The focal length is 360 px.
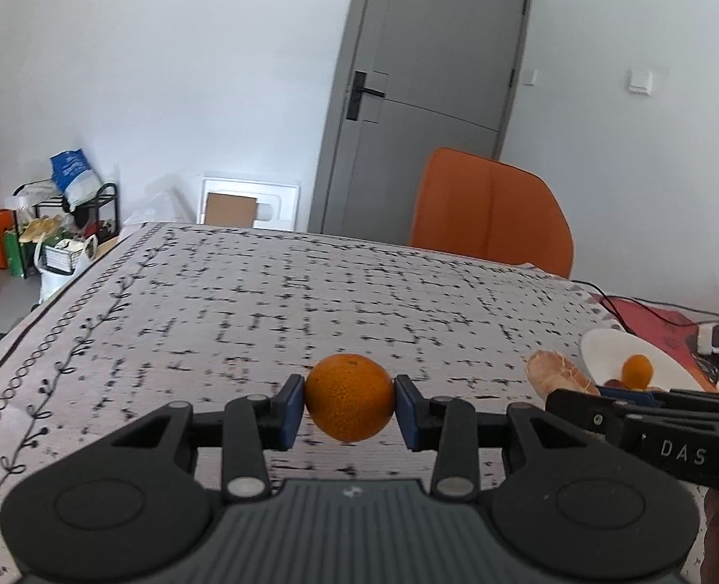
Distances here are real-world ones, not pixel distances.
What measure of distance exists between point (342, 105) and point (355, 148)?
0.210 metres

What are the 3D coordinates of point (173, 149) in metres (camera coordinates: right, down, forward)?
(-0.865, -0.671, 1.420)

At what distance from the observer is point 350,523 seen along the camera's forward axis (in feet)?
0.163

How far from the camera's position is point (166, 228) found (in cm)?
41.8

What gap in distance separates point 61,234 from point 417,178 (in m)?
1.716

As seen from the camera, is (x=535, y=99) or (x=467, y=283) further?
(x=535, y=99)

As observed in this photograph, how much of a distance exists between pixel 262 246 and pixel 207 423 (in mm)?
351

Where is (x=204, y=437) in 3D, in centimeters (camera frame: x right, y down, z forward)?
(-4.3, 4.0, 8.7)

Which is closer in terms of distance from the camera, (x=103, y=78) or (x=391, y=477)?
(x=391, y=477)

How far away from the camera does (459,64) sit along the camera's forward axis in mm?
1402

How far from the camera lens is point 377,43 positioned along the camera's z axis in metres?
1.317

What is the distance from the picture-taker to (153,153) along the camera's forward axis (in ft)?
4.602

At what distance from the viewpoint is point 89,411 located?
15.7 cm

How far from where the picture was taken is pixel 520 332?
1.148ft

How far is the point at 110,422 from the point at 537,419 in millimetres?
208

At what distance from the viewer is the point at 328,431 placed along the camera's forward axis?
5.27 inches

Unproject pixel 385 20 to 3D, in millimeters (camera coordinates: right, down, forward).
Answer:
(121, -1219, 1264)

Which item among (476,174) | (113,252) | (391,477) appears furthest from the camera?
(476,174)

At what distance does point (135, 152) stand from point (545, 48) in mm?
2003

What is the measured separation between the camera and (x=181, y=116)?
1.351 m

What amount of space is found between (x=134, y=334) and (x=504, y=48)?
75.40 inches

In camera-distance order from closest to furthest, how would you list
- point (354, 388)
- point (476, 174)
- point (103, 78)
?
point (354, 388) < point (476, 174) < point (103, 78)

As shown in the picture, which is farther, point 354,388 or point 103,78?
point 103,78
